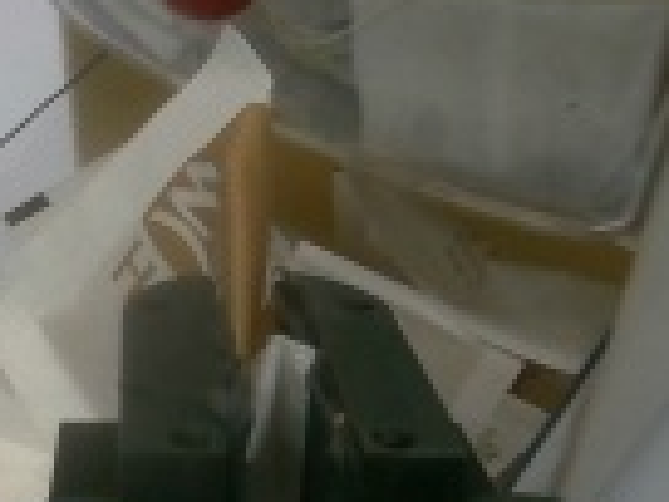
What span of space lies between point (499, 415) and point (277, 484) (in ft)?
0.36

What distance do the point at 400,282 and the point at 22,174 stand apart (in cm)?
7.9

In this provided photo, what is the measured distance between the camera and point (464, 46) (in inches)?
5.73

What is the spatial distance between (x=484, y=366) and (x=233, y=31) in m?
0.09

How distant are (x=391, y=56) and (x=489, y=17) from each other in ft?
0.05

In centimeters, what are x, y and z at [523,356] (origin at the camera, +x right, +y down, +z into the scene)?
(3.4, 2.0, 20.6)

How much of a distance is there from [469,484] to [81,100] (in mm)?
165

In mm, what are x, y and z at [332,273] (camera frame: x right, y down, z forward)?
(-1, 4, 215)

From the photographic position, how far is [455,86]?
0.15m

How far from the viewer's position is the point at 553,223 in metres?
0.16

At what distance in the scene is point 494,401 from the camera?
19.9cm

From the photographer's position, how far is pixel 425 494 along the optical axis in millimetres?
77

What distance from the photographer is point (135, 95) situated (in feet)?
0.74

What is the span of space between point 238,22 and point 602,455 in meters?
0.11

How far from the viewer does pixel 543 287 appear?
20.9 cm

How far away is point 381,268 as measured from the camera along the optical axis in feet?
0.71

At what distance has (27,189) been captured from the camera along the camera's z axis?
8.39 inches

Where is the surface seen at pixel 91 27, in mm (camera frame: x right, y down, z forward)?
(-44, -40, 189)
